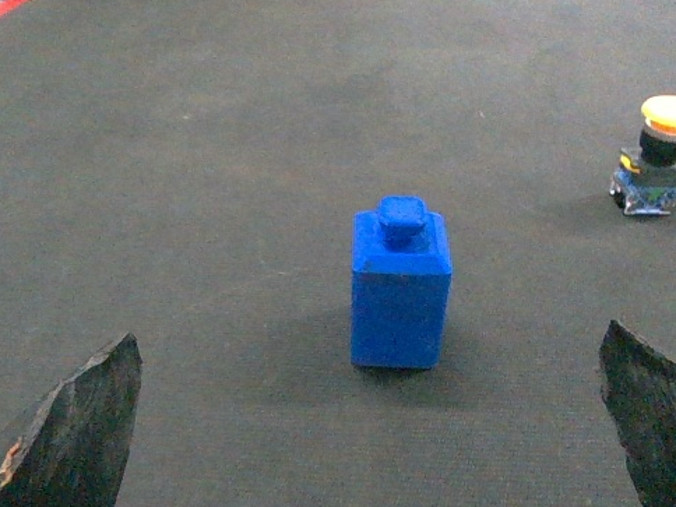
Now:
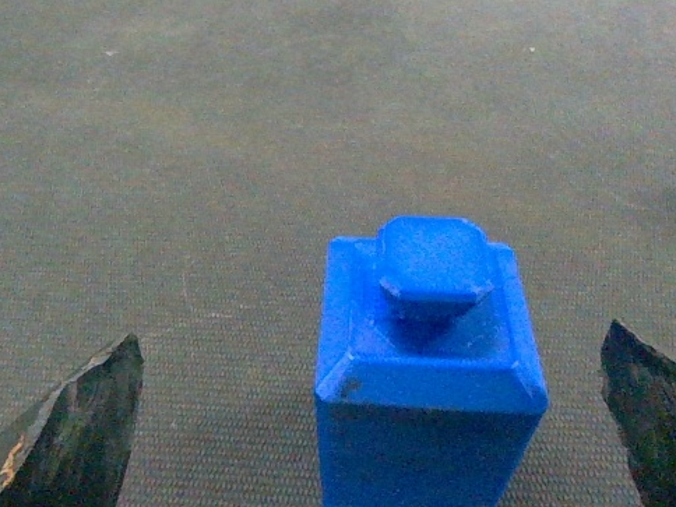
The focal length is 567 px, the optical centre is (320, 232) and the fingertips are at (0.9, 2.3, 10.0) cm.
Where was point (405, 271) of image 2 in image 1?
[389, 215]
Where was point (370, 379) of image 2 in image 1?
[377, 262]
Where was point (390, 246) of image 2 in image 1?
[385, 207]
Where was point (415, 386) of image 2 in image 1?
[396, 264]
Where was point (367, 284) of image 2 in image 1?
[374, 227]
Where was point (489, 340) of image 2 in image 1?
[427, 246]
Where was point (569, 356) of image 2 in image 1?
[487, 291]
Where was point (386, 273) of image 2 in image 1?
[381, 216]
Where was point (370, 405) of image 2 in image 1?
[376, 274]
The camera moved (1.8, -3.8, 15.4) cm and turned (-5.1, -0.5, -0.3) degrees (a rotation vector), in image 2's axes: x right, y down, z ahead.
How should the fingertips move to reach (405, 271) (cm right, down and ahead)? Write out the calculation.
In image 1: (389, 215)
Lens distortion: small
Corrected for the turn = (389, 215) rotated by (5.1, 0.5, 0.3) degrees = (395, 165)
Parallax in y = 165 - 271 = -106 px
Pixels from centre = 165 - 232 = -67 px
Depth = (focal length · move down - pixels from centre · move ahead) / parallax = (567 · (-3.8) - (-67) · 15.4) / (-106) = (-2154.6 - (-1031.8)) / (-106) = -1122.8 / (-106) = 10.6 cm
Right of the camera = (x - centre x) · depth / focal length = (405 - 320) · 10.6 / 567 = 1.6 cm
Down from the camera = (y - centre y) · depth / focal length = (271 - 232) · 10.6 / 567 = 0.7 cm
From the fingertips = (right, down, depth) - fingertips = (1.6, 0.7, 10.6) - (0.9, 2.3, 10.0) = (0.7, -1.6, 0.6) cm
Between the fingers? maybe
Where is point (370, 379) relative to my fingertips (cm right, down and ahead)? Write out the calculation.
In image 1: (377, 262)
Lens distortion: small
Corrected for the turn = (377, 262) rotated by (5.1, 0.5, 0.3) degrees = (382, 212)
Parallax in y = 212 - 379 = -167 px
Pixels from centre = 212 - 232 = -20 px
Depth = (focal length · move down - pixels from centre · move ahead) / parallax = (567 · (-3.8) - (-20) · 15.4) / (-167) = (-2154.6 - (-308)) / (-167) = -1846.6 / (-167) = 11.1 cm
Right of the camera = (x - centre x) · depth / focal length = (370 - 320) · 11.1 / 567 = 1.0 cm
Down from the camera = (y - centre y) · depth / focal length = (379 - 232) · 11.1 / 567 = 2.9 cm
From the fingertips = (right, down, depth) - fingertips = (1.0, 2.9, 11.1) - (0.9, 2.3, 10.0) = (0.1, 0.6, 1.1) cm
Between the fingers? maybe
